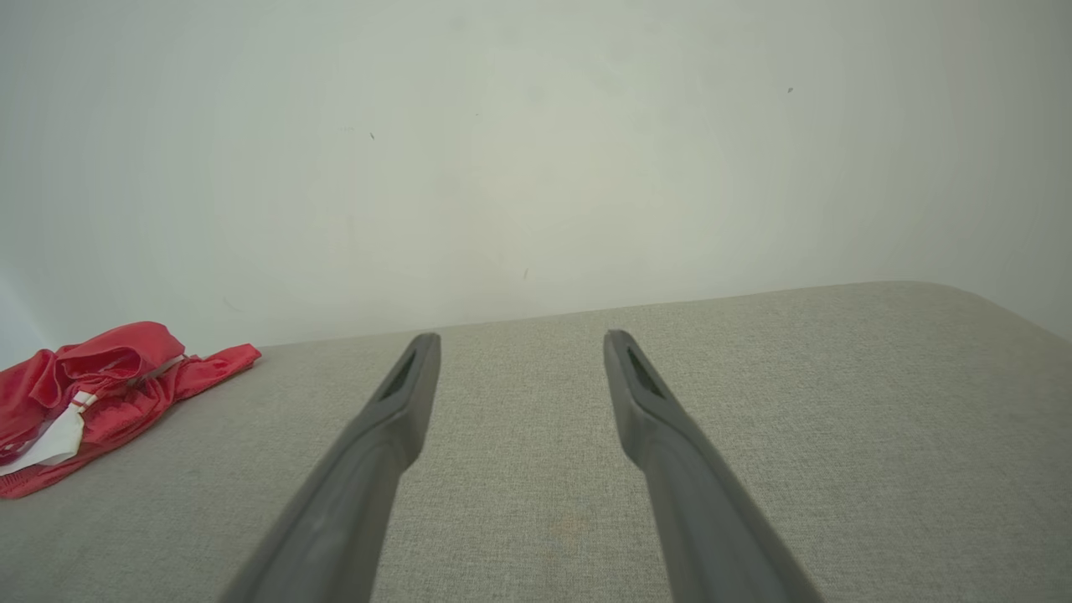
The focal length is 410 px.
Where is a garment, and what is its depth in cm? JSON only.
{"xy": [87, 394], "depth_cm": 38.3}
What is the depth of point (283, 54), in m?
0.579
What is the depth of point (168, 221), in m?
0.726
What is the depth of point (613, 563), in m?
0.213
